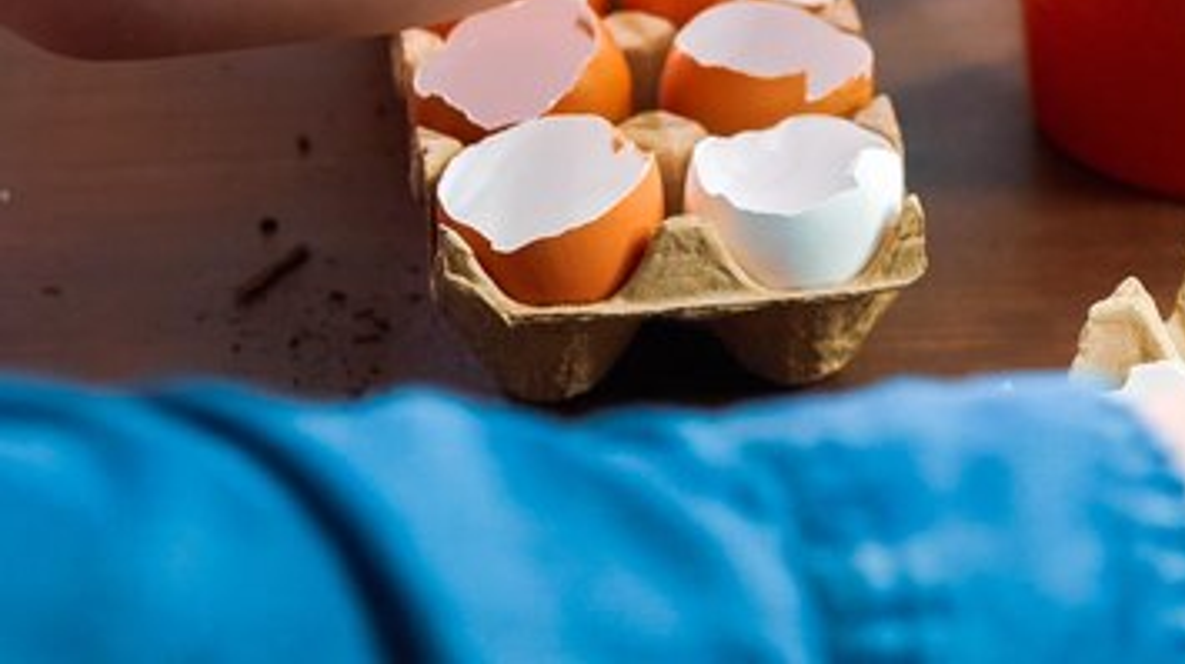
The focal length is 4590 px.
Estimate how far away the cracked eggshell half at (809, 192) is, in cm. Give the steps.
Endpoints: (685, 201), (904, 201)
True span ≈ 4.3 cm
Span in the image = 904 - 685 = 219 px
Depth = focal length · true span / span in the image = 4590 · 4.3 / 219 = 90.1 cm
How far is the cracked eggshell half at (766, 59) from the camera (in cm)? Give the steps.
Endpoints: (661, 70), (876, 70)
True span ≈ 4.4 cm
Span in the image = 876 - 661 = 215 px
Depth = focal length · true span / span in the image = 4590 · 4.4 / 215 = 93.9 cm
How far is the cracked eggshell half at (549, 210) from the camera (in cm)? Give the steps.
Endpoints: (436, 210), (664, 210)
True span ≈ 4.5 cm
Span in the image = 664 - 436 = 228 px
Depth = focal length · true span / span in the image = 4590 · 4.5 / 228 = 90.6 cm
